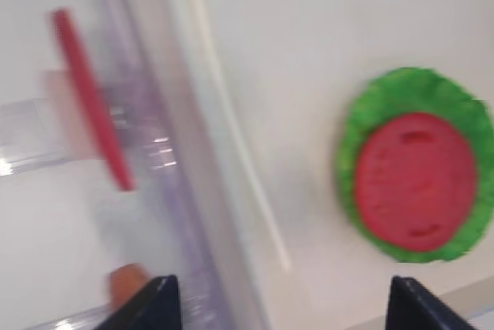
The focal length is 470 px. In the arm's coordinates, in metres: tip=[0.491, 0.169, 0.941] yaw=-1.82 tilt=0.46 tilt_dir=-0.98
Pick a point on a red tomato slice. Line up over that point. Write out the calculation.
Red tomato slice: pixel (415, 172)
Where the gripper would land: (193, 224)
Offset right in the image ~ 0.132 m
Offset up in the image ~ 0.028 m
Image right, in the arm's axes = (cos(yaw), sin(yaw)) = (cos(-1.82), sin(-1.82)) = (-0.247, -0.969)
Image up, in the arm's axes = (-sin(yaw), cos(yaw)) = (0.969, -0.247)
Move = offset right * image right + offset up * image up = 0.132 * (-0.247, -0.969) + 0.028 * (0.969, -0.247) = (-0.005, -0.135) m
New position = tip + move = (0.491, 0.169) + (-0.005, -0.135) = (0.486, 0.034) m
Length of the move = sqrt((-0.005)**2 + (-0.135)**2) = 0.135 m
Lined up before the move (within 0.02 m)? 0.135 >= 0.02, so no
